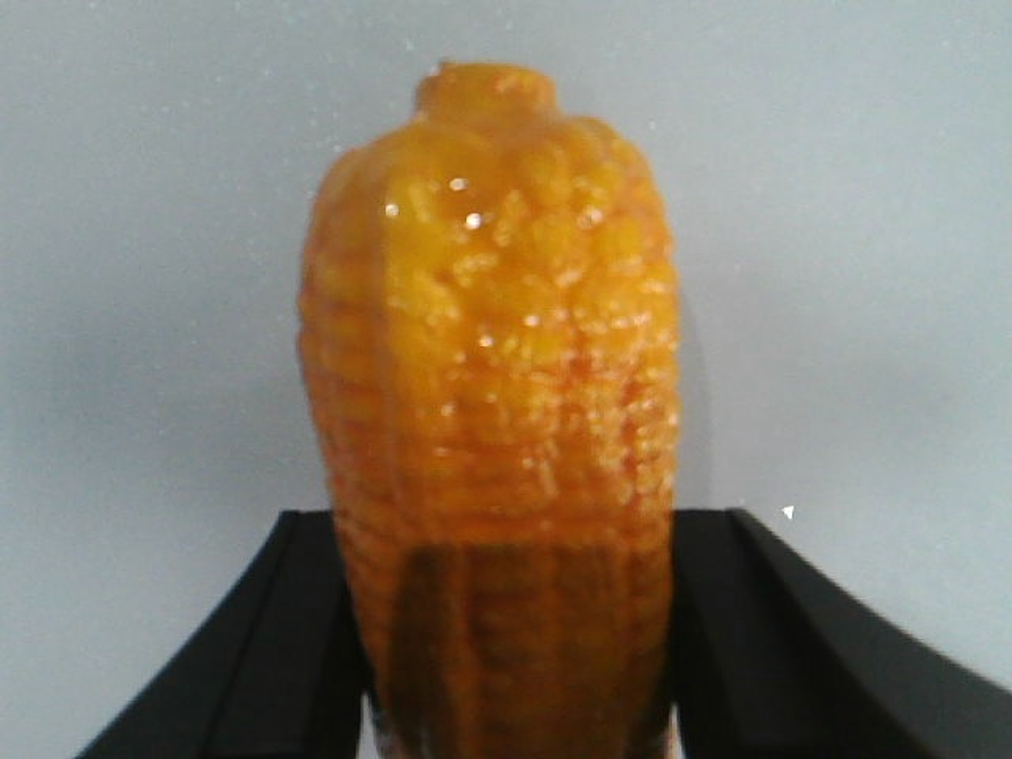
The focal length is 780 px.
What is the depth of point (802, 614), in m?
0.083
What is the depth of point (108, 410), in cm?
14.1
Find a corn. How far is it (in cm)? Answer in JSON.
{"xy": [490, 309], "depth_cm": 7.8}
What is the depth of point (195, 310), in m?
0.136
